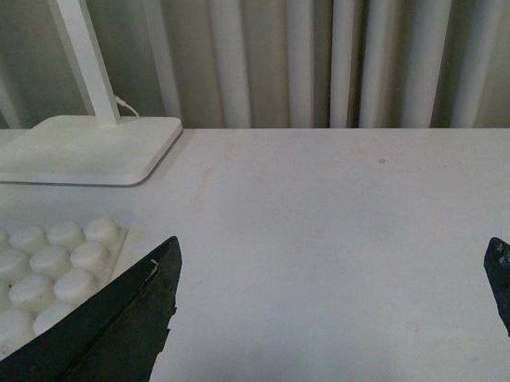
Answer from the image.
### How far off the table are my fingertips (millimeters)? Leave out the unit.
174

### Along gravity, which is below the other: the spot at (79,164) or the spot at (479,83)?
spot at (79,164)

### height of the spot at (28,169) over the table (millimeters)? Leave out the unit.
16

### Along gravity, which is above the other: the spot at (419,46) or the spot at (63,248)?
spot at (419,46)

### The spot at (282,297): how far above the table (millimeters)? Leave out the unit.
0

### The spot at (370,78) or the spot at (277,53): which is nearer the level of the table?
spot at (370,78)

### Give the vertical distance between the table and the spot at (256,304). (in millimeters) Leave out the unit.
0

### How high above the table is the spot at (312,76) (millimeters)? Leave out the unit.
70

